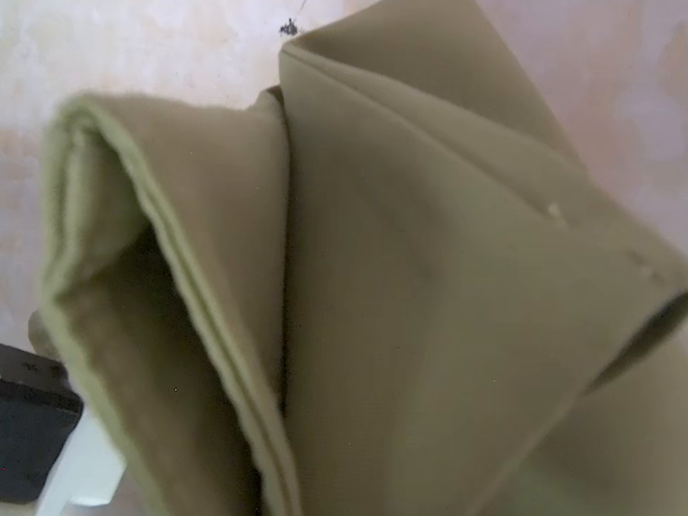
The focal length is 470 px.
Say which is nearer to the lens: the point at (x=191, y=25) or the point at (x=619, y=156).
I'd say the point at (x=619, y=156).
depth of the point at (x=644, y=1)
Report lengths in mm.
175 mm, roughly.
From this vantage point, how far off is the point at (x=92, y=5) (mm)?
Somewhere near 224 mm.
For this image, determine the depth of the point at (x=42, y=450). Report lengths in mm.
116 mm.
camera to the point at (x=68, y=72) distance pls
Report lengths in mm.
Estimated at 227 mm.
